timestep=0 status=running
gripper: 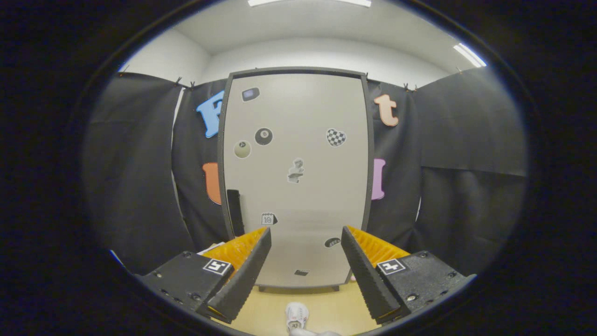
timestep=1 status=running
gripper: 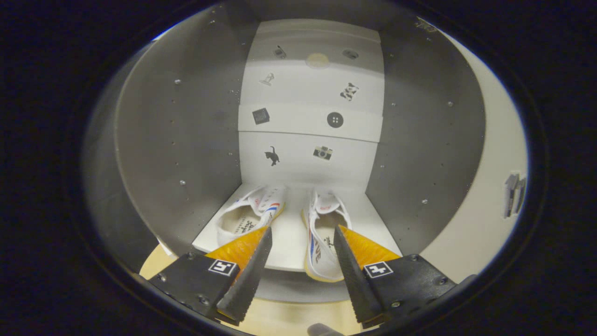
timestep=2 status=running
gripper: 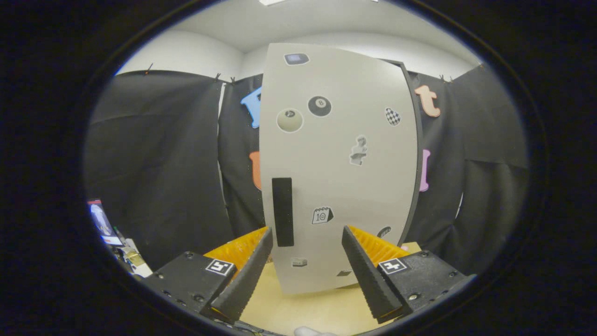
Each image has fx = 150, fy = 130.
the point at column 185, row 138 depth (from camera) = 722mm.
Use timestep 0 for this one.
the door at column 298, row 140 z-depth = 340mm.
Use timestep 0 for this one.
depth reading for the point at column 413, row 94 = 784mm.
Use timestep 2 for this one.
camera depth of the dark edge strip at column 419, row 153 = 294mm.
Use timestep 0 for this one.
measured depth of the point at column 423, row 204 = 849mm.
